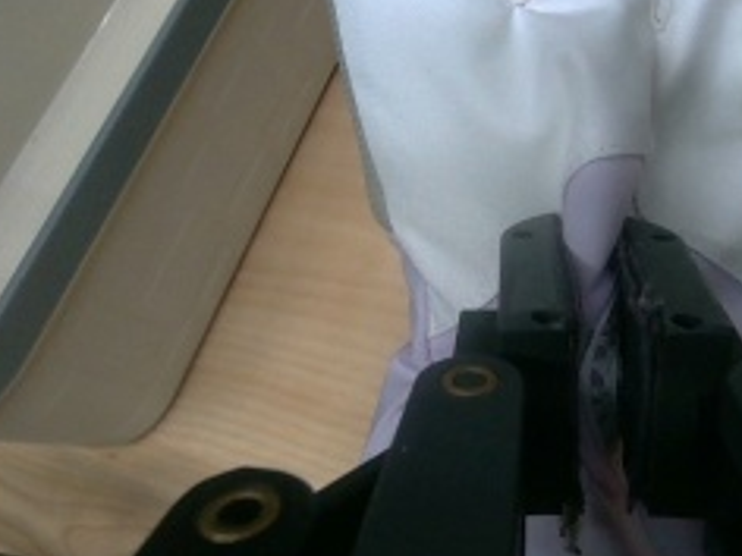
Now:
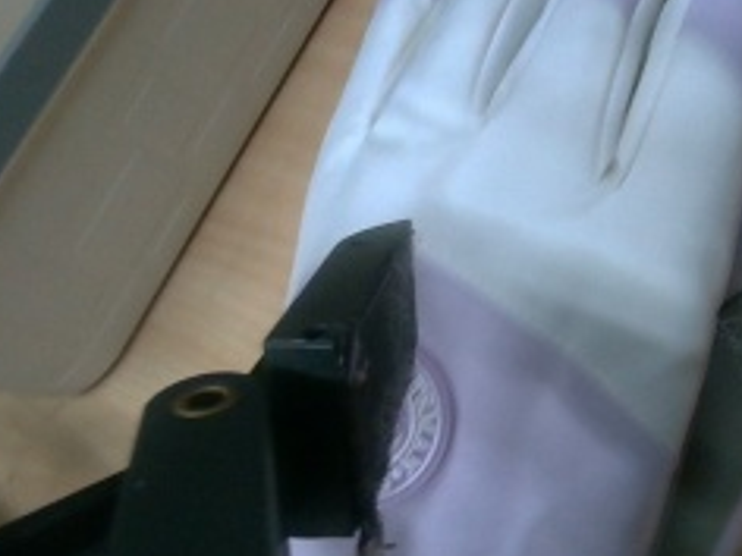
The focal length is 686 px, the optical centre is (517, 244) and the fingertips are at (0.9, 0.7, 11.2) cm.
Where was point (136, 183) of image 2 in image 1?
[192, 238]
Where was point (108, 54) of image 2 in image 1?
[178, 128]
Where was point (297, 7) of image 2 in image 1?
[311, 76]
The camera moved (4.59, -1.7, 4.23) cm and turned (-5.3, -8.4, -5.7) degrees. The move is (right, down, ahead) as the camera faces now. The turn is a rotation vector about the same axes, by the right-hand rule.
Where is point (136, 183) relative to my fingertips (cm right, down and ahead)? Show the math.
Same point in image 1: (192, 238)
Lens distortion: small
Without the rotation = (192, 238) rotated by (5.3, 8.4, 5.7) degrees = (311, 150)
Parallax in x = 311 - 136 = 175 px
Pixels from centre = 311 - 517 = -206 px
Depth = (focal length · move right - pixels from centre · move ahead) / parallax = (686 · 4.59 - (-206) · 4.23) / 175 = (3148.74 - (-871.38)) / 175 = 4020.12 / 175 = 23.0 cm
Right of the camera = (x - centre x) · depth / focal length = (136 - 517) · 23.0 / 686 = -12.8 cm
Down from the camera = (y - centre y) · depth / focal length = (183 - 244) · 23.0 / 686 = -2.0 cm
From the fingertips = (right, down, depth) - fingertips = (-12.8, -2.0, 23.0) - (0.9, 0.7, 11.2) = (-13.7, -2.7, 11.8) cm
Between the fingers? no
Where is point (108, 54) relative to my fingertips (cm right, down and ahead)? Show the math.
Same point in image 1: (178, 128)
Lens distortion: small
Without the rotation = (178, 128) rotated by (5.3, 8.4, 5.7) degrees = (305, 43)
Parallax in x = 305 - 108 = 197 px
Pixels from centre = 305 - 517 = -212 px
Depth = (focal length · move right - pixels from centre · move ahead) / parallax = (686 · 4.59 - (-212) · 4.23) / 197 = (3148.74 - (-896.76)) / 197 = 4045.5 / 197 = 20.5 cm
Right of the camera = (x - centre x) · depth / focal length = (108 - 517) · 20.5 / 686 = -12.2 cm
Down from the camera = (y - centre y) · depth / focal length = (54 - 244) · 20.5 / 686 = -5.7 cm
From the fingertips = (right, down, depth) - fingertips = (-12.2, -5.7, 20.5) - (0.9, 0.7, 11.2) = (-13.1, -6.4, 9.3) cm
Between the fingers? no
